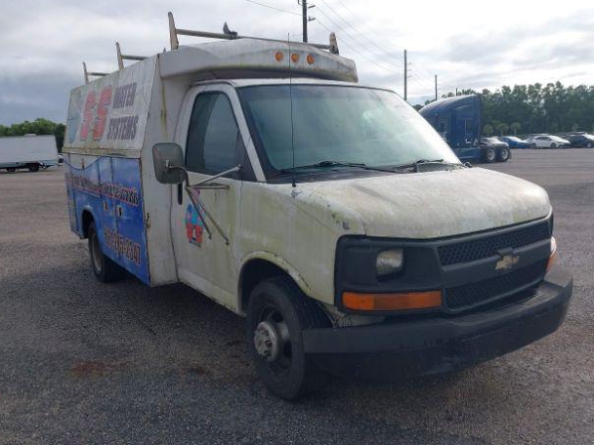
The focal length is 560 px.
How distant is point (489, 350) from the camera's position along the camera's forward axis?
3.21 metres

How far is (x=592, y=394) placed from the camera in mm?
3731

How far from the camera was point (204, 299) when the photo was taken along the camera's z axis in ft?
19.9

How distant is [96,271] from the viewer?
708 centimetres

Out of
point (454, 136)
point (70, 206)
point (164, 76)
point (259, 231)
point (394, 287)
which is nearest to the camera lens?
point (394, 287)

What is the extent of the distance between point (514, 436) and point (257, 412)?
157cm

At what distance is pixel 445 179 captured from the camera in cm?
373

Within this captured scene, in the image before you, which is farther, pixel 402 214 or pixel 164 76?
pixel 164 76

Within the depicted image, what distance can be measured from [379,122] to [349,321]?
6.02 ft

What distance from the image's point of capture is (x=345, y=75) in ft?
17.1

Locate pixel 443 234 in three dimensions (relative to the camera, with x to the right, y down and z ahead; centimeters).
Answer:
(80, 7, 307)

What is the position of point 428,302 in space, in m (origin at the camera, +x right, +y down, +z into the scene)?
(0.71, 0.43, 3.04)

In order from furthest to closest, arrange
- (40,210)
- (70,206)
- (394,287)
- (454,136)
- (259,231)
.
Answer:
1. (454,136)
2. (40,210)
3. (70,206)
4. (259,231)
5. (394,287)

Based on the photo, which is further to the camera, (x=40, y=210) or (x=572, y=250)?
(x=40, y=210)

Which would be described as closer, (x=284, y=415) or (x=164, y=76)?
(x=284, y=415)

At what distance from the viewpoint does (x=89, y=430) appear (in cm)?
345

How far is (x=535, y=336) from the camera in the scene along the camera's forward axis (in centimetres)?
348

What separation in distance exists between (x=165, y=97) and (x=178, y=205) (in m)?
0.93

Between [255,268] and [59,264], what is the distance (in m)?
5.24

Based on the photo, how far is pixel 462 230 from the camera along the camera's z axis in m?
3.13

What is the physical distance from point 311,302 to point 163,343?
2.01 meters

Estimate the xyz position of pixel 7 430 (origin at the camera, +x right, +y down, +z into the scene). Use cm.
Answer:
(-180, 130, 349)

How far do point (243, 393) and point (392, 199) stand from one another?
1.74m
